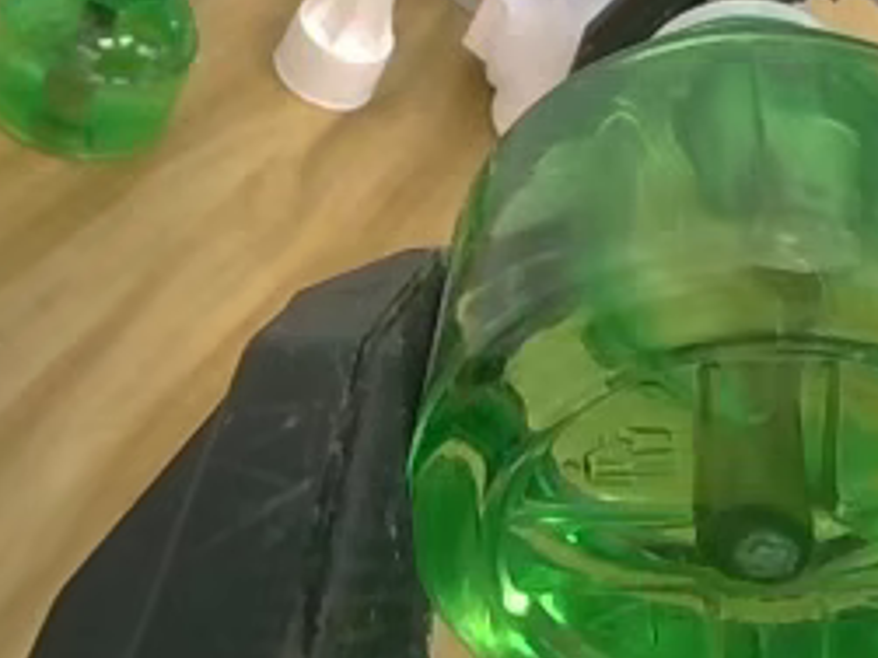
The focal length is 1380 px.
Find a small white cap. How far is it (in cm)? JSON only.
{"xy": [337, 43], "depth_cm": 32.9}
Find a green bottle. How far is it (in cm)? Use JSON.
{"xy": [781, 463], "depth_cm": 7.9}
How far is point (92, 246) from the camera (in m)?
0.28
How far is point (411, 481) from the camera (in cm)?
8.1
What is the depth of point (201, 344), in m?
0.27
